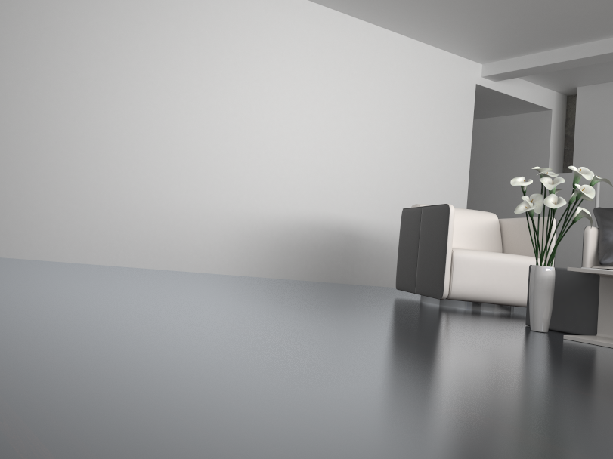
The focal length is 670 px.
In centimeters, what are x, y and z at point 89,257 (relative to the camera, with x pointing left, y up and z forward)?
(156, -20, 478)

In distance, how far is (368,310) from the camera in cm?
339

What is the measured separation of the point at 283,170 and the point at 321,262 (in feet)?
3.02

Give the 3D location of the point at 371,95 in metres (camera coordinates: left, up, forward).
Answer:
(-0.62, 1.29, 6.33)

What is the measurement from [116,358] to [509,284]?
3402mm

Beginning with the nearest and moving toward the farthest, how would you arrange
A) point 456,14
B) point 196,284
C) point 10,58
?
point 196,284
point 10,58
point 456,14

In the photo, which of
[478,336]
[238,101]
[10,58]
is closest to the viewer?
[478,336]

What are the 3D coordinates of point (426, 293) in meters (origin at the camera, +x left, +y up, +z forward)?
(-0.80, -0.42, 4.50)

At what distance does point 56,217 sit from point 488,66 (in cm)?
485

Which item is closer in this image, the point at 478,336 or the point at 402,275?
the point at 478,336

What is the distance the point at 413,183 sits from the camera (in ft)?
22.0

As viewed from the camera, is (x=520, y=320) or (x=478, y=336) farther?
(x=520, y=320)

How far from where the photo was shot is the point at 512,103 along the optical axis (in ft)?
25.9

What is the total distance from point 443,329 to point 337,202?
132 inches

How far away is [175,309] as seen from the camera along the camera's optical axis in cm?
244

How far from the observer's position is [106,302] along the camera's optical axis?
7.98 feet

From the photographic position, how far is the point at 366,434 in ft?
3.39

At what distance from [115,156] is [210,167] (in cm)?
80

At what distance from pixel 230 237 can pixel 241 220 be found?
18 centimetres

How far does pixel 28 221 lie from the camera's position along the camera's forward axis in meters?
4.52

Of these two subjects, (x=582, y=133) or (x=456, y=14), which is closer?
(x=456, y=14)

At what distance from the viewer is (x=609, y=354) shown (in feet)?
8.49

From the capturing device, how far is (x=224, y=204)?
5424 millimetres
